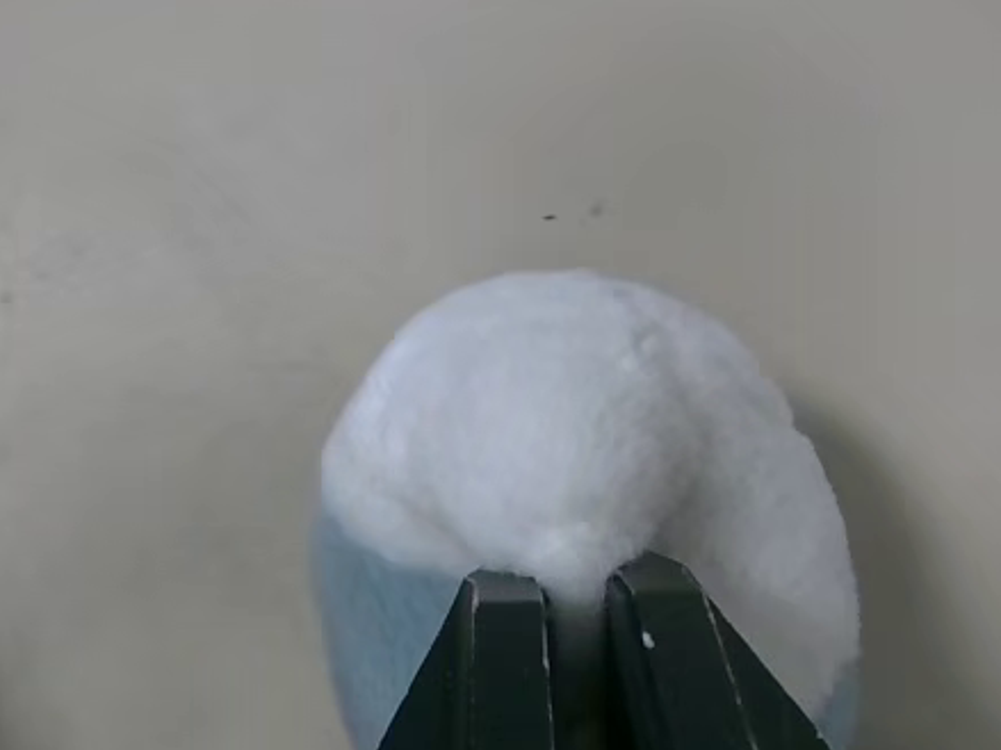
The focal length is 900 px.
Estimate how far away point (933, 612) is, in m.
0.148
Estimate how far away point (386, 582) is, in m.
0.102
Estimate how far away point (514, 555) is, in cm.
9.0
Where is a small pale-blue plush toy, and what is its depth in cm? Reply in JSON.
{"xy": [555, 427], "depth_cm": 9.3}
